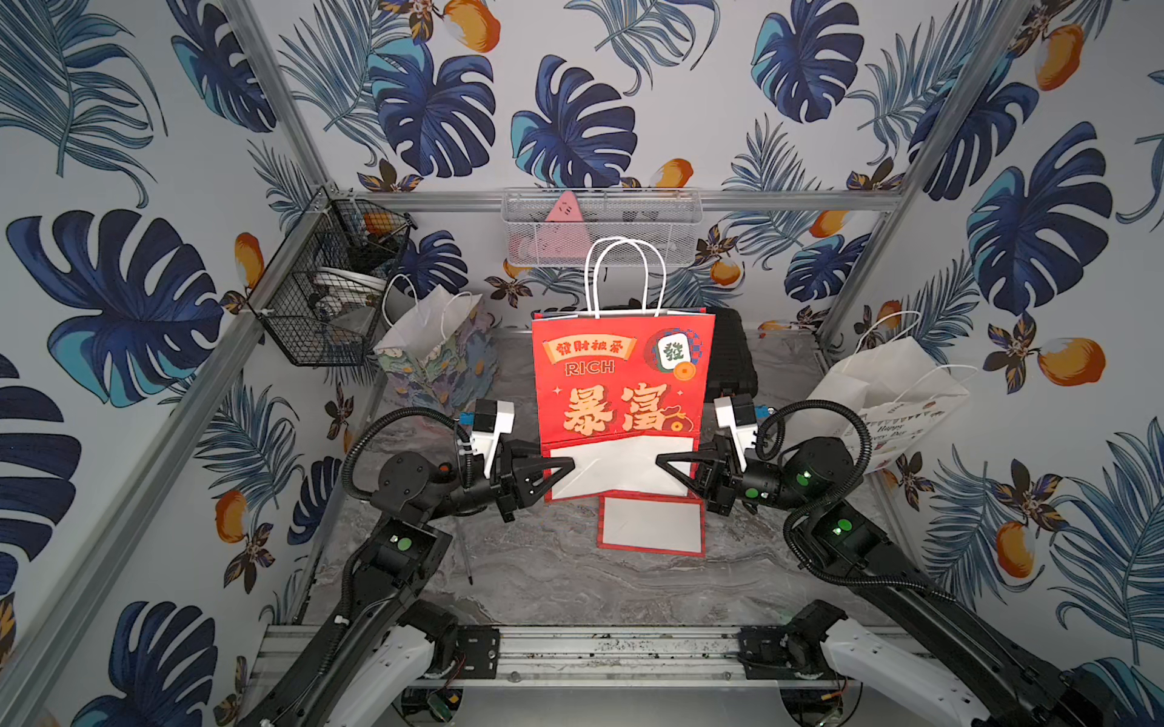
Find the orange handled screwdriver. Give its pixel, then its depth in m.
(459, 526), 0.906 m
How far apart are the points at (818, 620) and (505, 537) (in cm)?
55.2
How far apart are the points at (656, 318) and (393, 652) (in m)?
0.556
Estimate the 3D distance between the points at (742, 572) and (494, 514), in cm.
49.5
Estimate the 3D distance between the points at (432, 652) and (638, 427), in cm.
43.6
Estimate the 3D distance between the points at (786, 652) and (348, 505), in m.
0.866
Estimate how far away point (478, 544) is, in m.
0.882
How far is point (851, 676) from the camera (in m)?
0.611
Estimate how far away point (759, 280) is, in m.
1.143
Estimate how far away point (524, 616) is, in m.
0.804
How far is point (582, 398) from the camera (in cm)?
56.0
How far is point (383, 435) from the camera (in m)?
1.040
